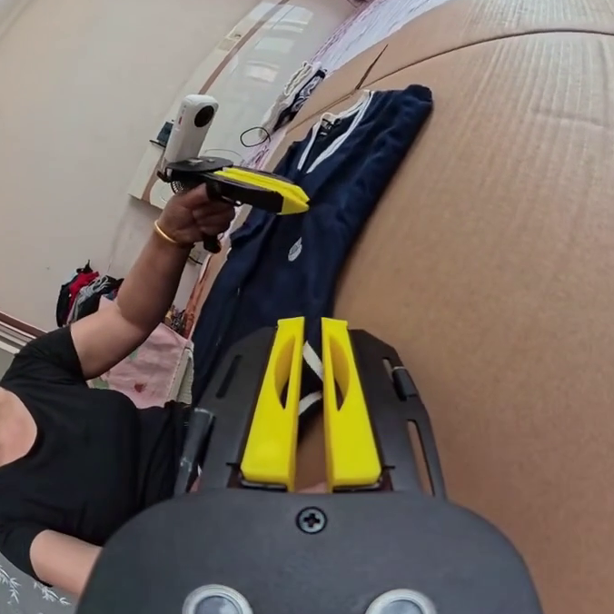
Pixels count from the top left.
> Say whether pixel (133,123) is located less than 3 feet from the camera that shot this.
No
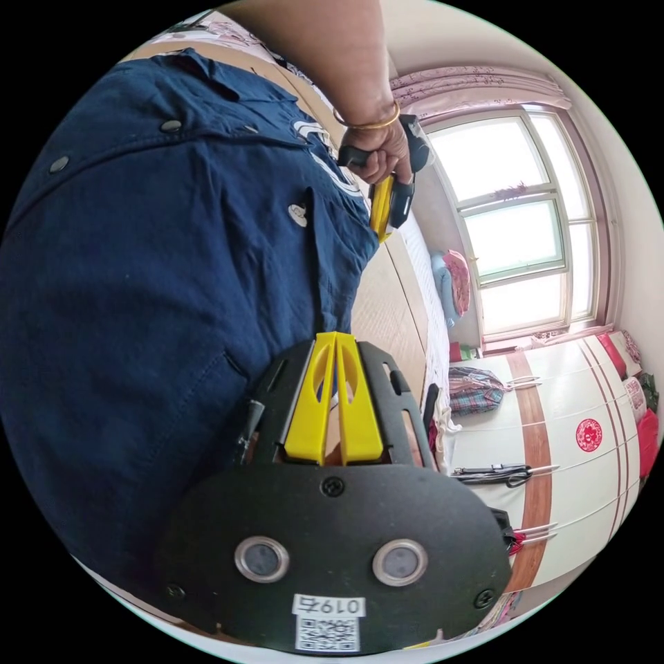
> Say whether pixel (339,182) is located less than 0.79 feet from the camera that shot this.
No
